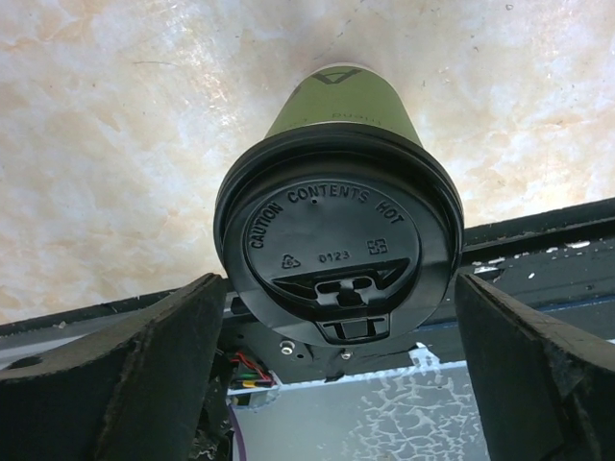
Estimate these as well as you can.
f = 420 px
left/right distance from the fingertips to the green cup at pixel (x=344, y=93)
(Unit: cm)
0.2 centimeters to the right
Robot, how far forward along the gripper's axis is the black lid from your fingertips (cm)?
0.6 centimeters
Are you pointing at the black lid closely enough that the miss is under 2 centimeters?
nope
